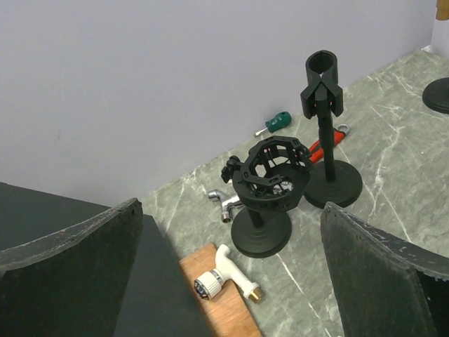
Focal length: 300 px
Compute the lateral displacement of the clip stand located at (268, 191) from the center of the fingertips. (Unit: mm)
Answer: Maybe 33 mm to the right.
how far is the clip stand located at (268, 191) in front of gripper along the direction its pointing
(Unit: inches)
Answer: 4.9 in or so.
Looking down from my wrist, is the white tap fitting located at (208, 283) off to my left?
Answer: yes
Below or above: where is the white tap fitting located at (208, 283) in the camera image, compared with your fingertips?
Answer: In the camera image, the white tap fitting located at (208, 283) is below the fingertips.
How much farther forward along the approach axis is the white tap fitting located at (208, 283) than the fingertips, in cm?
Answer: About 7.4 cm along the axis.
